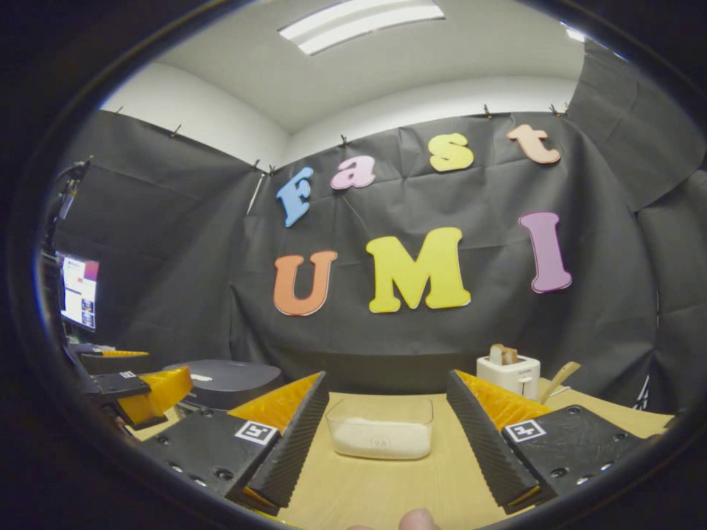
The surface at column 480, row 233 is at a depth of 74.6 centimetres.
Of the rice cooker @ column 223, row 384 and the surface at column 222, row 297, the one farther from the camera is the surface at column 222, row 297.
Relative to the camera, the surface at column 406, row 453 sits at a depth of 30.2 centimetres.
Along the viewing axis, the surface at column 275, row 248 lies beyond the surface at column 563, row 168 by 55.3 centimetres.
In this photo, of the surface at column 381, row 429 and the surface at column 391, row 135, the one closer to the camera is the surface at column 381, row 429.
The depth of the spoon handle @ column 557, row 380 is 25.7 centimetres.
